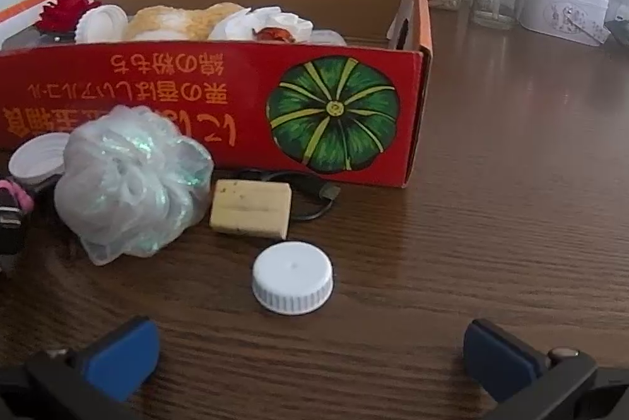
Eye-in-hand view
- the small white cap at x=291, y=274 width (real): 3 cm
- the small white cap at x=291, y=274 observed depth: 17 cm
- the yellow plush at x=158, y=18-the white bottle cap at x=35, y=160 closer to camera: the white bottle cap
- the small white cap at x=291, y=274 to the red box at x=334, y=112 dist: 8 cm
